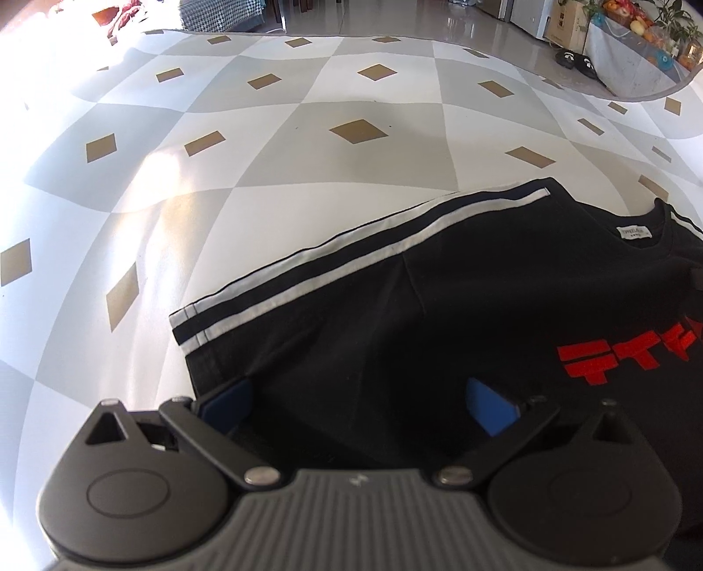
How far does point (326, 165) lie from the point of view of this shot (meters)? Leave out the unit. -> 0.242
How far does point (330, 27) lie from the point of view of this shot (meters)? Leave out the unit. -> 1.351
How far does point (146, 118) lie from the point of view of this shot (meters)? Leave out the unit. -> 0.324
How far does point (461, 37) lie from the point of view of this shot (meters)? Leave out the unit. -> 1.415
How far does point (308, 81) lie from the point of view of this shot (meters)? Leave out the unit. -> 0.380
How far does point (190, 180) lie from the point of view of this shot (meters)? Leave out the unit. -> 0.257
